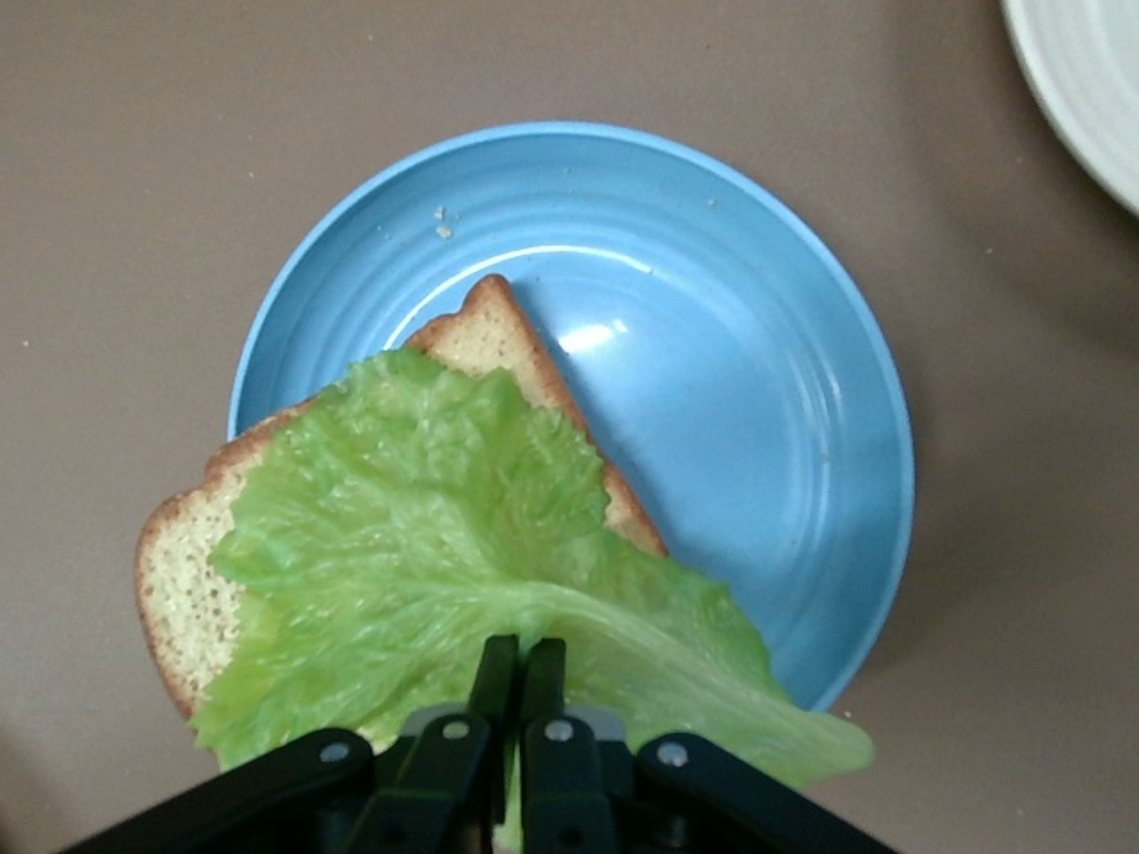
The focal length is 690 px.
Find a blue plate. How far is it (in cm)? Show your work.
Position in the image: (766, 411)
Opposite edges: (316, 227), (913, 504)
Apparent span = √((913 − 316)² + (504 − 227)²) = 658 px
Actual span ≈ 18.1 cm
Distance = focal length × actual span ÷ apparent span = 690 × 18.1 ÷ 658 = 19.0 cm
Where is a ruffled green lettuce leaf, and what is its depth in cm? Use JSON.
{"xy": [429, 550], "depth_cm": 16.1}
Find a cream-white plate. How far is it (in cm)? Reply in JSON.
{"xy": [1088, 72], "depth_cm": 16.9}
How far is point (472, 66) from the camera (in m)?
0.22
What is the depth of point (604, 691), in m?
0.15
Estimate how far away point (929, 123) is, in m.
0.19
